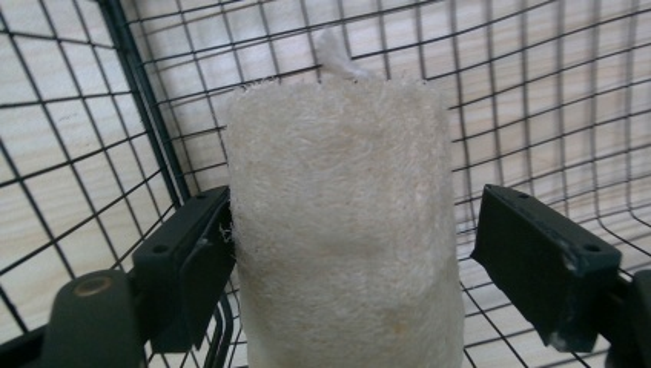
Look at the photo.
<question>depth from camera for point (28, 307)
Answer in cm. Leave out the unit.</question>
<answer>13.8</answer>
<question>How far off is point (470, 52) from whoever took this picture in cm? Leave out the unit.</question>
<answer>11.9</answer>
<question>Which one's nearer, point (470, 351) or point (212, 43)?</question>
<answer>point (212, 43)</answer>
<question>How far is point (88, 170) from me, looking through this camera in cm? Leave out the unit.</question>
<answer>12.2</answer>
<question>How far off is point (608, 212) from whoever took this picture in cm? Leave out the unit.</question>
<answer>14.1</answer>
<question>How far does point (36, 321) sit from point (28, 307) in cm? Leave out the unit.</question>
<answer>0.7</answer>
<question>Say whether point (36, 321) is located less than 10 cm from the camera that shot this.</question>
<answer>no</answer>
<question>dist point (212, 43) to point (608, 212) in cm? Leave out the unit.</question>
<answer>17.3</answer>
